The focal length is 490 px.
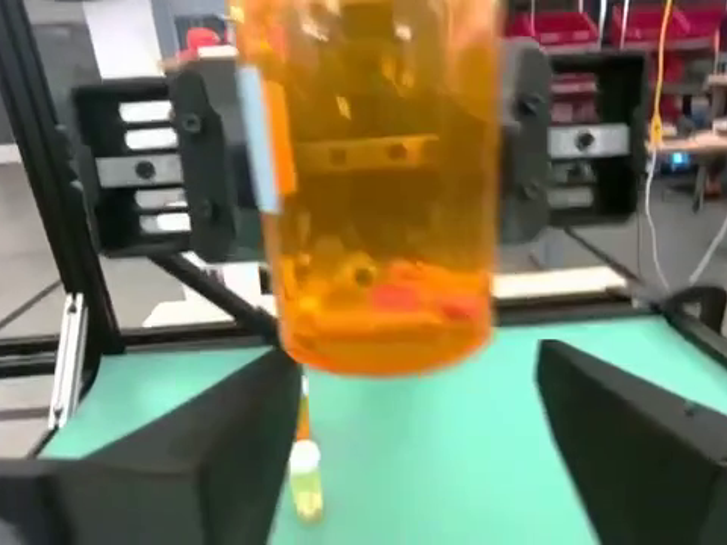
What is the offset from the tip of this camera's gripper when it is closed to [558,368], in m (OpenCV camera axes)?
(0.026, 0.000, -0.014)

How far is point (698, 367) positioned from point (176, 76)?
600 mm

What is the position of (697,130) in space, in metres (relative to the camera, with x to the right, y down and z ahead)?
(1.747, -0.741, 2.509)

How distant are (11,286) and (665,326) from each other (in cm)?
354.4

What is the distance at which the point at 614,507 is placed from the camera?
7.7 cm

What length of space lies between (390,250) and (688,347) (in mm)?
609

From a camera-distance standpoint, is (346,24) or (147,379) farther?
(147,379)

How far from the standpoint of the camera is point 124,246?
0.17m

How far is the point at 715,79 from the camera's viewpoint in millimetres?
3403

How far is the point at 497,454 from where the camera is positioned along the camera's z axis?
43.6 cm

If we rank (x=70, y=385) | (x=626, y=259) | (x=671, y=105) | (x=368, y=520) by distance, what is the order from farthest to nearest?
1. (x=671, y=105)
2. (x=626, y=259)
3. (x=70, y=385)
4. (x=368, y=520)

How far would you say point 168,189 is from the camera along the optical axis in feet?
0.55

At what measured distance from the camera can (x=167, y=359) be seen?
0.61 m

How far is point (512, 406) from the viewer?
49.3cm

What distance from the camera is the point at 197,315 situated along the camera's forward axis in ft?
2.32

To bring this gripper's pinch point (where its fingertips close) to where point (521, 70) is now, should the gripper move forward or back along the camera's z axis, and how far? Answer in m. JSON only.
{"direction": "forward", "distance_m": 0.029}

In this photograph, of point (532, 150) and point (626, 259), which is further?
point (626, 259)

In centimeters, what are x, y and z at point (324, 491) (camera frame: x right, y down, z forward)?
(-3.3, 18.6, 41.4)

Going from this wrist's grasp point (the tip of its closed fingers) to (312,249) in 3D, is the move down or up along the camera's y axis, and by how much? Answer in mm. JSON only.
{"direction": "up", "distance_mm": 24}

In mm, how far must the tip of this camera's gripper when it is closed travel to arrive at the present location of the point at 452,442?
379

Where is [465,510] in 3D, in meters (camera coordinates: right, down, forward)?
(0.081, 0.189, 0.384)

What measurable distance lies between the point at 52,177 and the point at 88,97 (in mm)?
451

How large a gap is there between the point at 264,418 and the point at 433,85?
6.3 centimetres

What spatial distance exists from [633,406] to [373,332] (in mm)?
45

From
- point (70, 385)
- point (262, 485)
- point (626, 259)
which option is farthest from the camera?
point (626, 259)

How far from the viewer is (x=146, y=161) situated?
156 millimetres

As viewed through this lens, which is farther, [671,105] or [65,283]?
[671,105]
